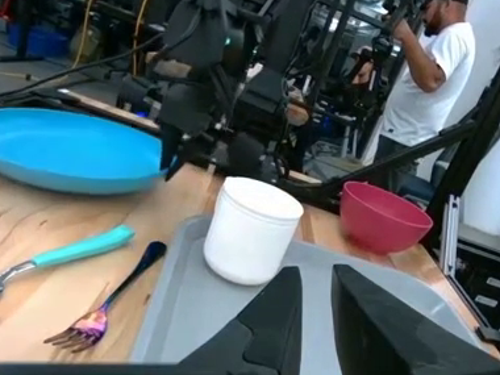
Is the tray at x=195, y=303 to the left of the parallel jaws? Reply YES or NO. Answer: YES.
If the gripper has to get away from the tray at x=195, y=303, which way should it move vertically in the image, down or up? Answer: Up.
